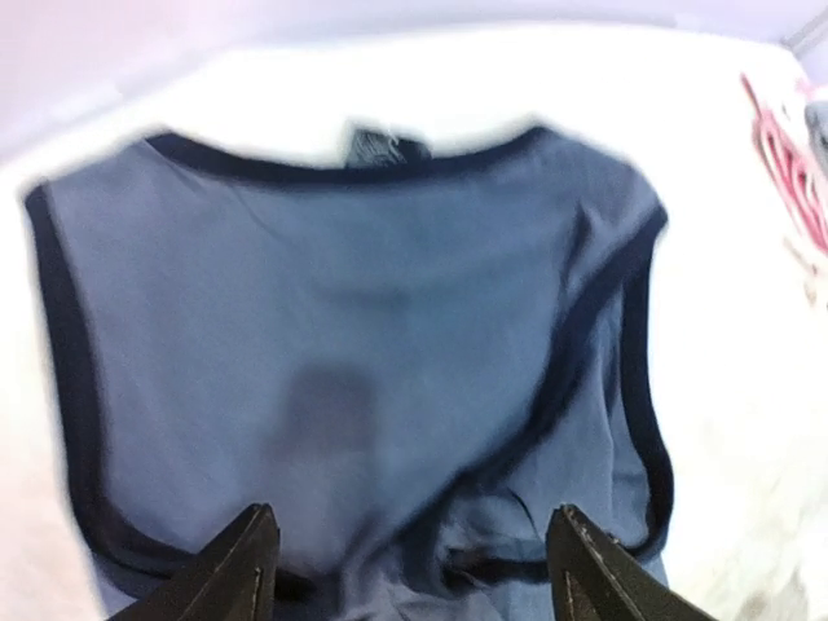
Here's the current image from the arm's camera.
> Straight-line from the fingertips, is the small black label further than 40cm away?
no
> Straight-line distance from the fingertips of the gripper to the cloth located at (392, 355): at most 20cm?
yes
